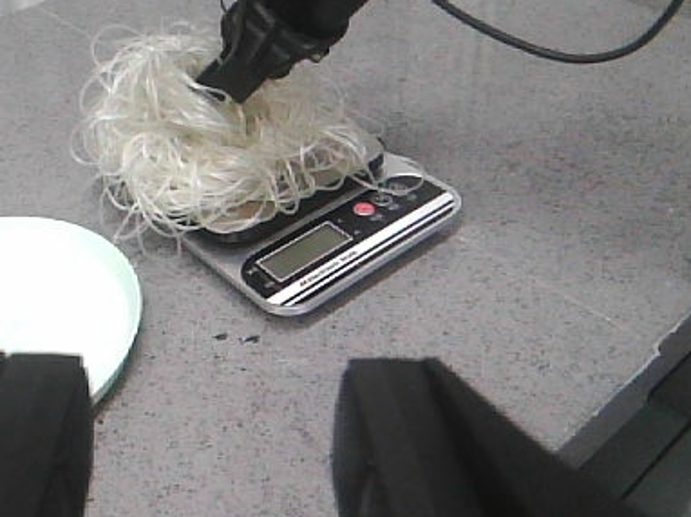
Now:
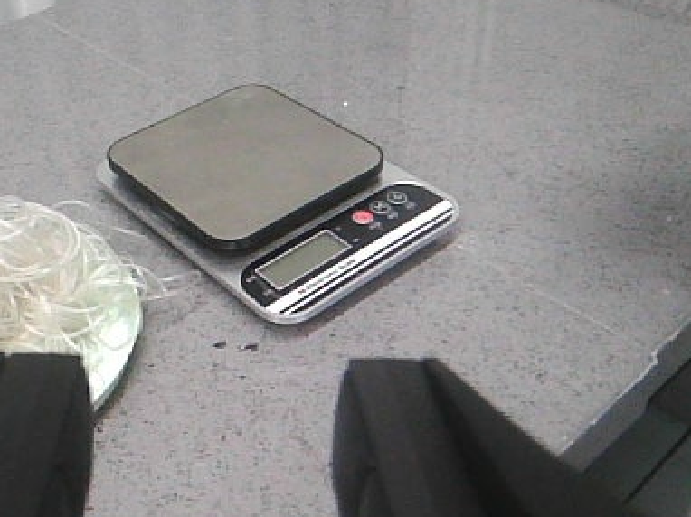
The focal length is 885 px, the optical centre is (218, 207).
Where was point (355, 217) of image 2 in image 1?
[356, 209]
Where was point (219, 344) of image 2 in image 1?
[220, 336]
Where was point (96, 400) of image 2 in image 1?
[96, 393]
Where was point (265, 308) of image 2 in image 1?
[266, 300]
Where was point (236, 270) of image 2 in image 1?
[236, 262]
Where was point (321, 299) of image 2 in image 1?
[322, 291]
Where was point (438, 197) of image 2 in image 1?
[440, 189]
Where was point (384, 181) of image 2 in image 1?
[385, 173]
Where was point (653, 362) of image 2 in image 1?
[655, 354]
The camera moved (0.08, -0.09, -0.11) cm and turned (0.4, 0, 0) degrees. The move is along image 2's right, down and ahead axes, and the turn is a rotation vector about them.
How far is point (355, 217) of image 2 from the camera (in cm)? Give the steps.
Match in image 1: (356, 209)
Lens distortion: small
Corrected for the turn = (356, 209) rotated by (-0.4, 0, 0) degrees = (356, 215)
Shift in y = 215 − 217 = -2 px, too small to triangulate
Estimated depth ≈ 52.1 cm
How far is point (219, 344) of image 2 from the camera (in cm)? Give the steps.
Match in image 1: (220, 336)
Lens distortion: small
Corrected for the turn = (220, 336) rotated by (-0.4, 0, 0) degrees = (220, 342)
Shift in y = 342 − 344 = -2 px, too small to triangulate
Estimated depth ≈ 47.8 cm
